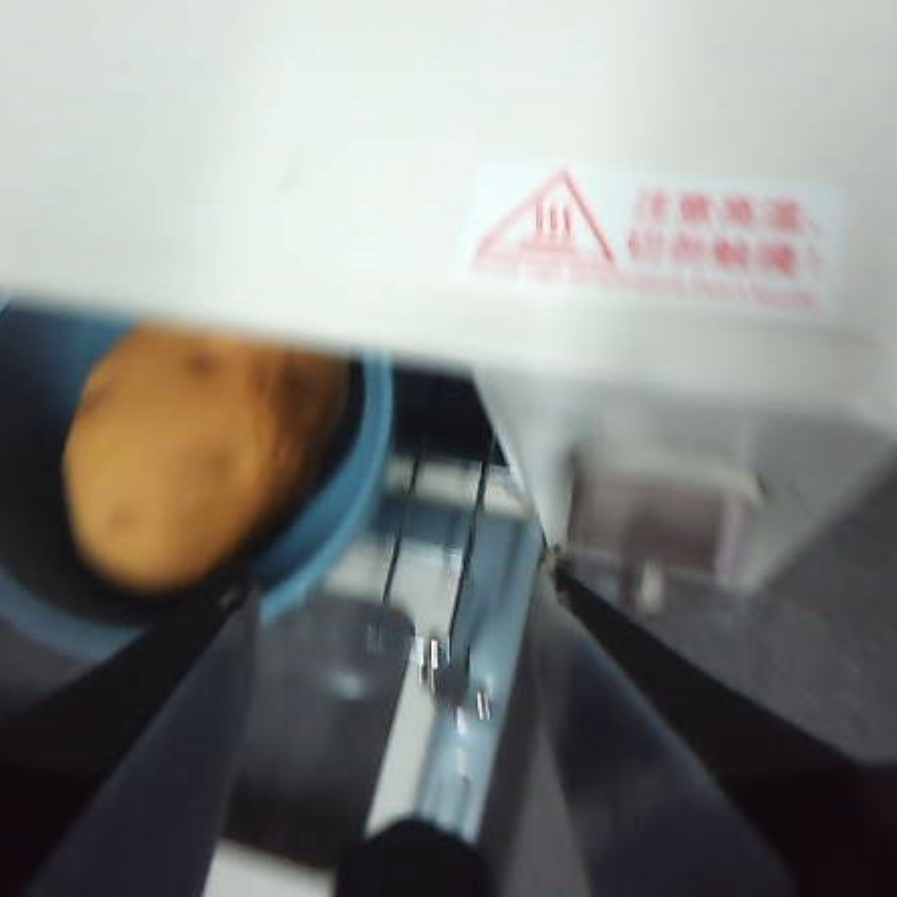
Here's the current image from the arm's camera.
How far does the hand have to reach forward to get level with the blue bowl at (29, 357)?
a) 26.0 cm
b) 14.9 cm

b)

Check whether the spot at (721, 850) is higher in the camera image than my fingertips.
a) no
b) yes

a)

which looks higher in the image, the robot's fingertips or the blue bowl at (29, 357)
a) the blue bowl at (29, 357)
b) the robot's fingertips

a)

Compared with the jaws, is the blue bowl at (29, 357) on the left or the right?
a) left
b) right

a)

